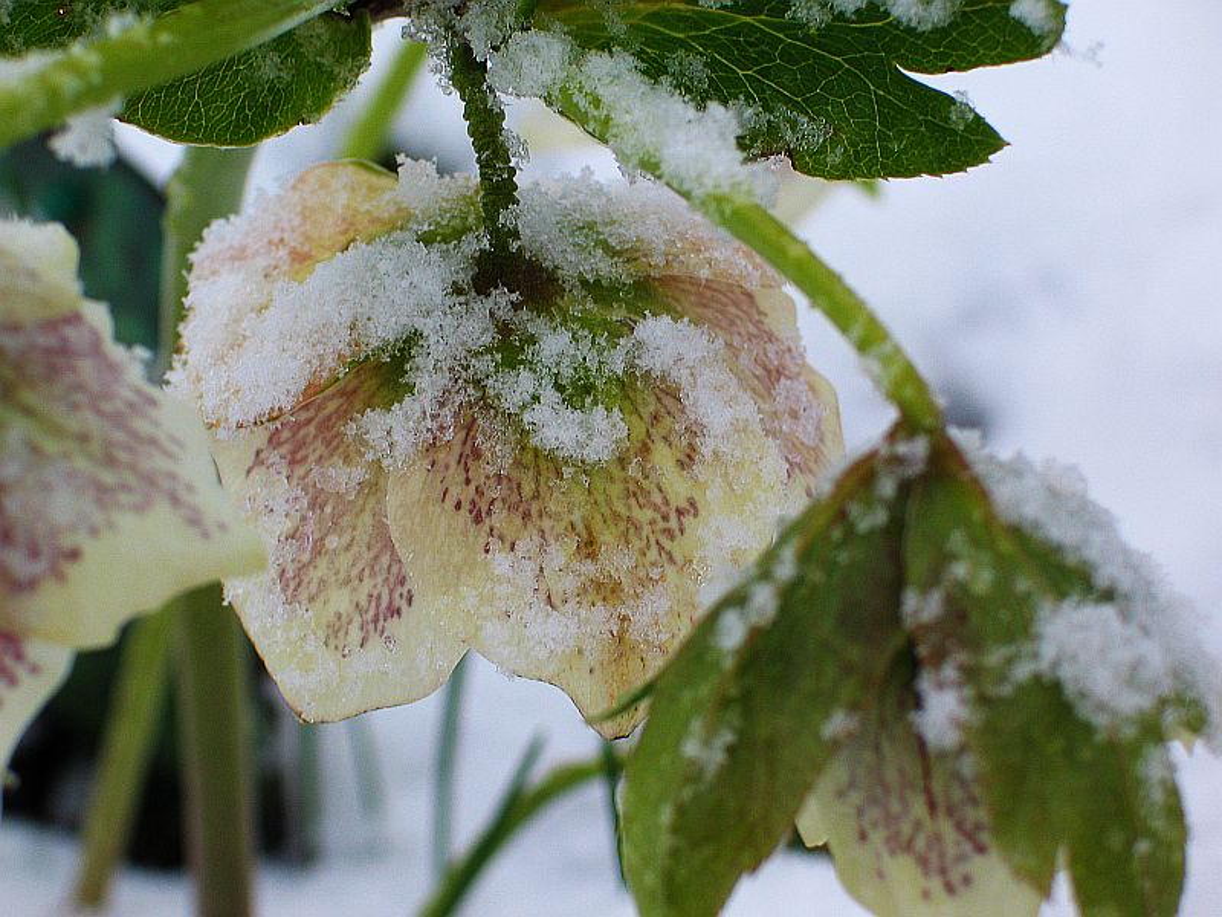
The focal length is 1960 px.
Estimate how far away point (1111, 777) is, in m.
0.13
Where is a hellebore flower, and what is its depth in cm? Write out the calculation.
Location: (491, 428)
Opposite edges: (202, 410), (839, 447)
Size in the image = sqrt((839 - 202)^2 + (447 - 410)^2) = 638 px
Actual size: about 5.2 cm
Distance from the camera = focal length * actual size / size in the image = 1960 * 5.2 / 638 = 16.0 cm
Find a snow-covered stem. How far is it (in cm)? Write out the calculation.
Location: (488, 155)
Opposite edges: (454, 29), (506, 274)
Size in the image = sqrt((506 - 454)^2 + (274 - 29)^2) = 250 px
Actual size: about 2.0 cm
Distance from the camera = focal length * actual size / size in the image = 1960 * 2.0 / 250 = 15.7 cm
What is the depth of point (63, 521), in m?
0.13
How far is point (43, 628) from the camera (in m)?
0.13
